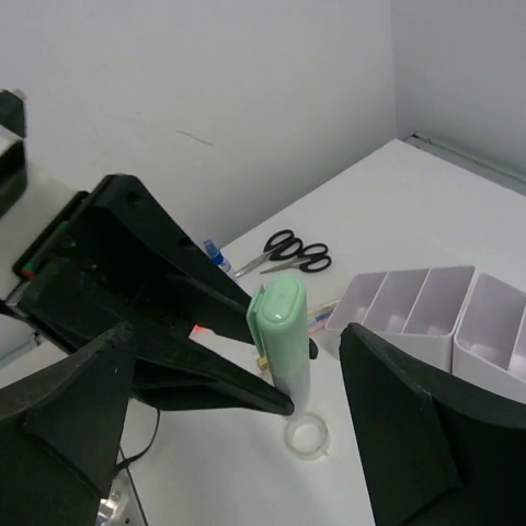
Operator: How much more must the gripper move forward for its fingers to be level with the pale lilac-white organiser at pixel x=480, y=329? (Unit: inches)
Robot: 7.5
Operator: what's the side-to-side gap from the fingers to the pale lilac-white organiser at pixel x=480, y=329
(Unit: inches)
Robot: right by 10.9
